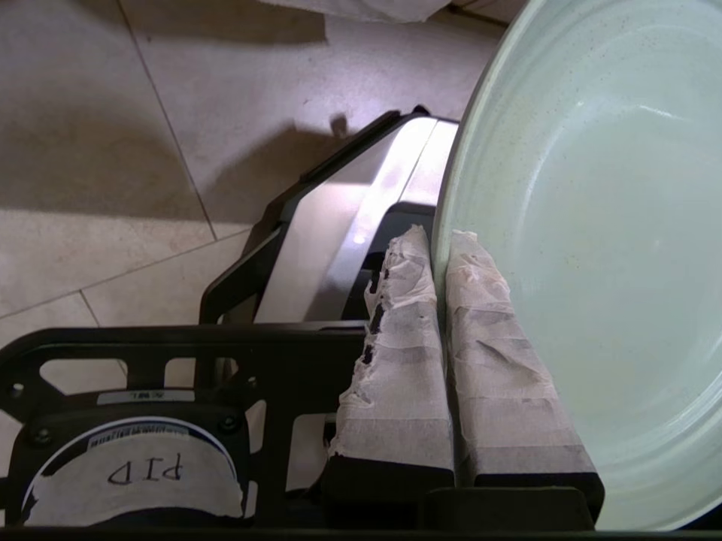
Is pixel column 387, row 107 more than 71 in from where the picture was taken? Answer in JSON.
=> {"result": false}
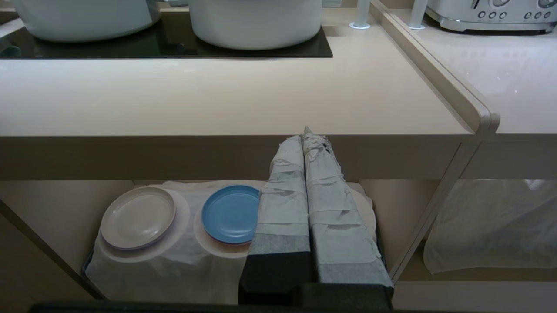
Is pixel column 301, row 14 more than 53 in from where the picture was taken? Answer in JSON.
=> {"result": false}
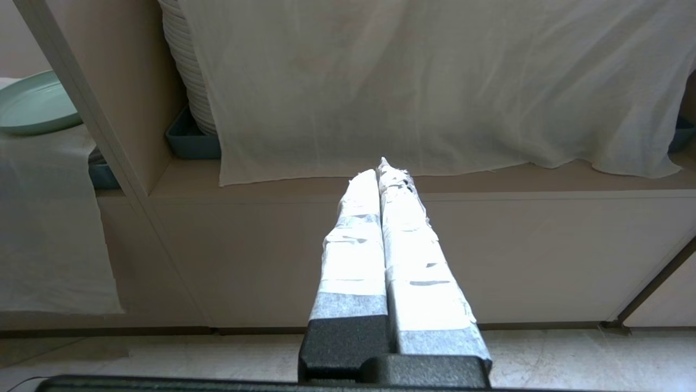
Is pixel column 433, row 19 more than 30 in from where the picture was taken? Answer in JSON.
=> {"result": false}
